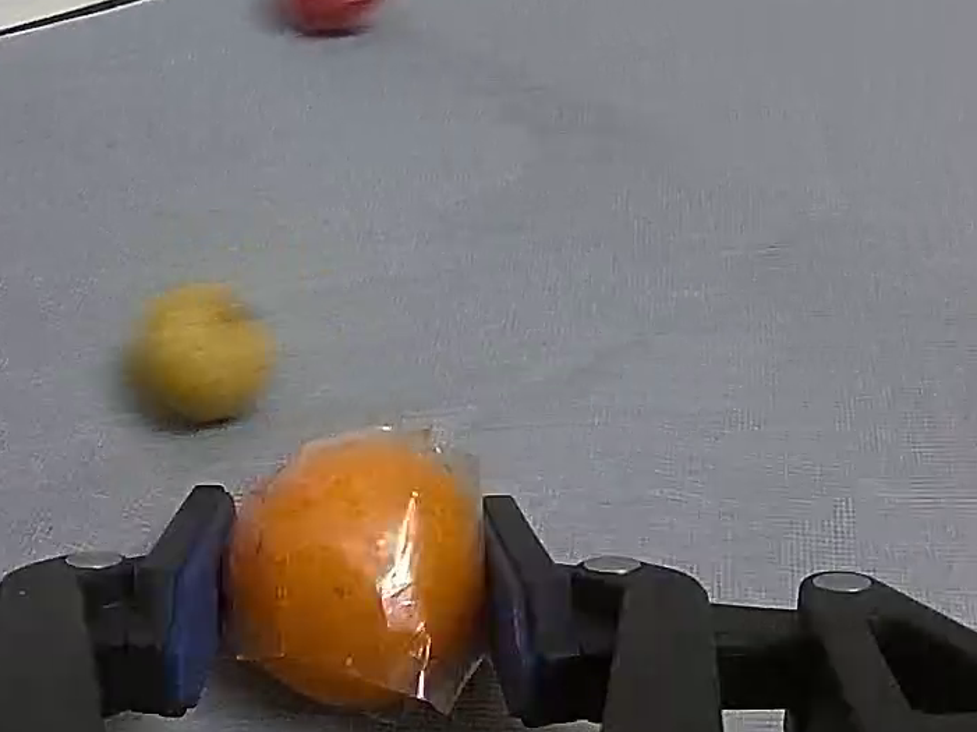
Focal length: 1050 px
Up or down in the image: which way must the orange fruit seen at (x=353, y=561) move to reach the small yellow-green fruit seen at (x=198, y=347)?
up

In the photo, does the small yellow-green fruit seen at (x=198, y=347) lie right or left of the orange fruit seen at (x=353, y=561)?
left

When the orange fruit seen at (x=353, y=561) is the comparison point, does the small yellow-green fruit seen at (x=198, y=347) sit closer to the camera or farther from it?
farther

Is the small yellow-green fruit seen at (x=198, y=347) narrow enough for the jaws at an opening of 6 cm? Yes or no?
yes

